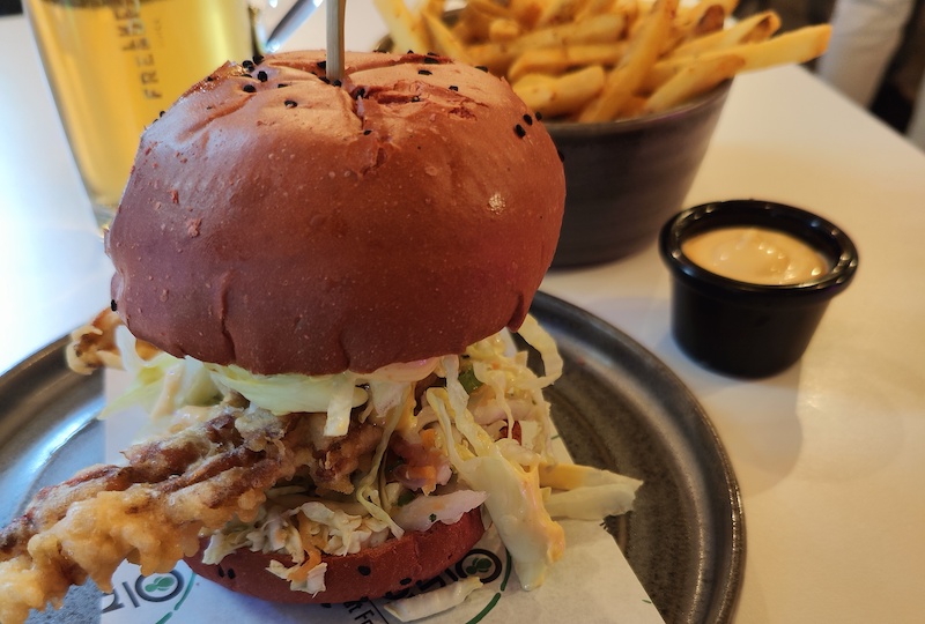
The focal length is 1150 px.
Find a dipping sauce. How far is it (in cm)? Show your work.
Pixel: (756, 255)
Edge pixels: (681, 245), (830, 266)
Span in pixels = sqrt((830 - 681)^2 + (266 - 245)^2) = 150 px
True span: about 5.4 cm
Depth = focal length * true span / span in pixels = 1150 * 5.4 / 150 = 41.4 cm
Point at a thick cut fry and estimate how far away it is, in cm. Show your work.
Pixel: (752, 54)
Edge pixels: (645, 78), (828, 38)
Span in pixels = sqrt((828 - 645)^2 + (78 - 38)^2) = 187 px
True span: about 6.8 cm
Depth = focal length * true span / span in pixels = 1150 * 6.8 / 187 = 41.8 cm
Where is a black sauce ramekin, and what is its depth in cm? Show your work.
Pixel: (747, 306)
Edge pixels: (673, 334), (846, 235)
Span in pixels = sqrt((846 - 673)^2 + (334 - 235)^2) = 199 px
True span: about 7.0 cm
Depth = focal length * true span / span in pixels = 1150 * 7.0 / 199 = 40.5 cm
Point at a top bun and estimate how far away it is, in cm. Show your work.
Pixel: (335, 214)
Edge pixels: (106, 249), (564, 183)
Span in pixels = sqrt((564 - 106)^2 + (249 - 183)^2) = 463 px
True span: about 11.3 cm
Depth = focal length * true span / span in pixels = 1150 * 11.3 / 463 = 28.1 cm
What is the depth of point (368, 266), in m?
0.275
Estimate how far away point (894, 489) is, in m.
0.362
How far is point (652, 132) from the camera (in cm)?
42.0
